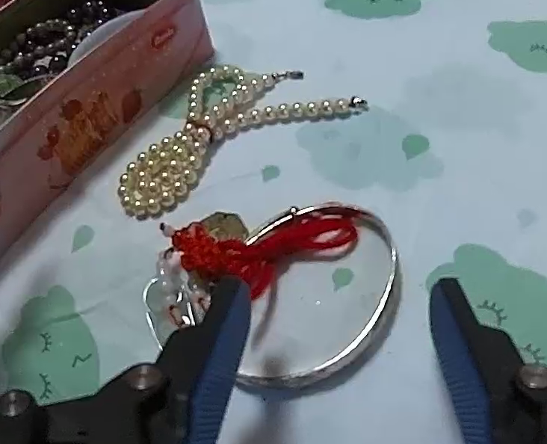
Q: Find the distance between the spot at (x=190, y=353) and the camera. (in metres)
A: The distance from the camera to the spot at (x=190, y=353) comes out to 0.091 m.
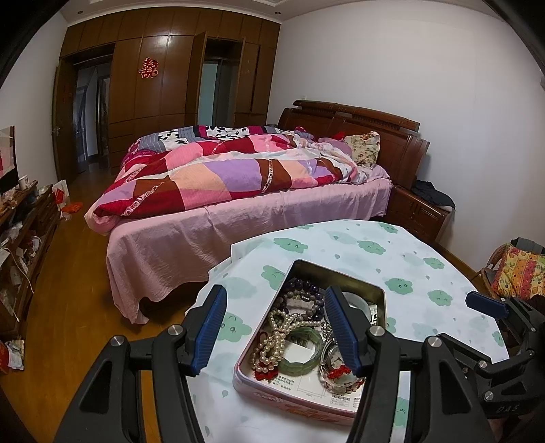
Q: Find the distance between the spot at (x=400, y=290) and the camera. (in metres)
A: The distance from the camera to the spot at (x=400, y=290) comes out to 0.336 m.
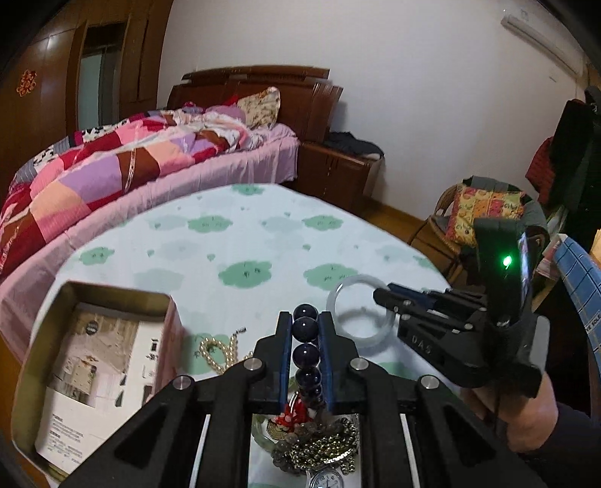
Q: Find the distance between the spot at (x=255, y=330) and the camera. (in metres)
A: The distance from the camera to the spot at (x=255, y=330) comes out to 0.218 m.
